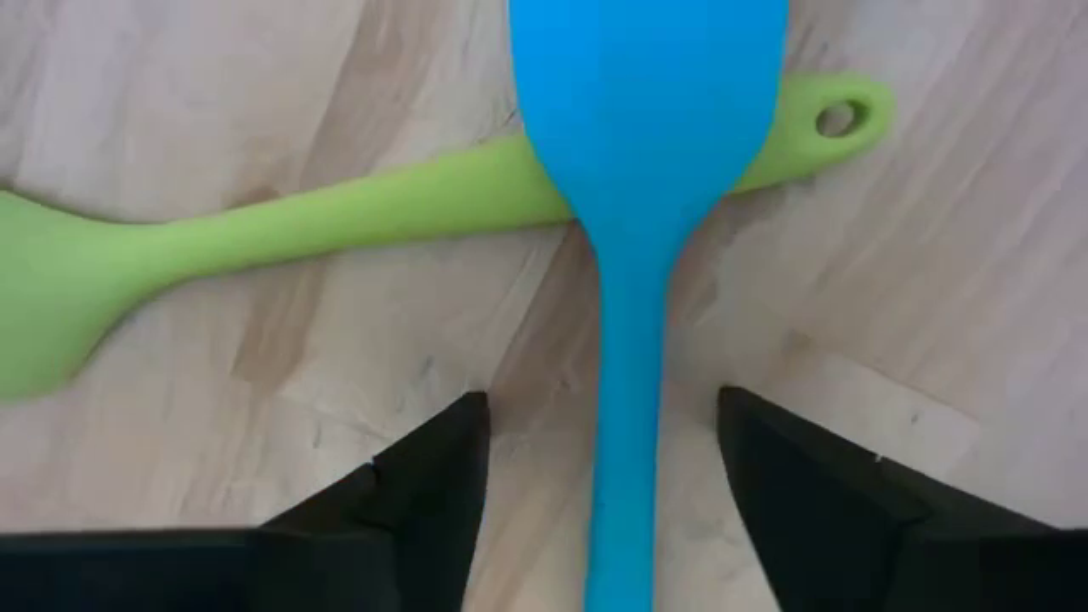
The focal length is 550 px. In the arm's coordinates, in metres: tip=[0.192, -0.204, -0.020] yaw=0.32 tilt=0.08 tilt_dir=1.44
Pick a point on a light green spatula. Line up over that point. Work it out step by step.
Light green spatula: pixel (323, 215)
Spot straight below the gripper: (599, 407)
Error right in the picture ≈ -0.047 m
Error up in the picture ≈ 0.040 m
Picture right, in the arm's axes = (cos(yaw), sin(yaw)) = (cos(0.32), sin(0.32)) = (0.949, 0.315)
Picture up, in the arm's axes = (-sin(yaw), cos(yaw)) = (-0.315, 0.949)
Move = error right × picture right + error up × picture up = -0.047 × (0.949, 0.315) + 0.040 × (-0.315, 0.949) = (-0.057, 0.023) m
New position = tip + move = (0.192, -0.204) + (-0.057, 0.023) = (0.135, -0.181) m
Distance to move = √((-0.057)² + 0.023²) = 0.061 m
Lined up before the move (within 0.02 m)? 0.061 ≥ 0.02, so no
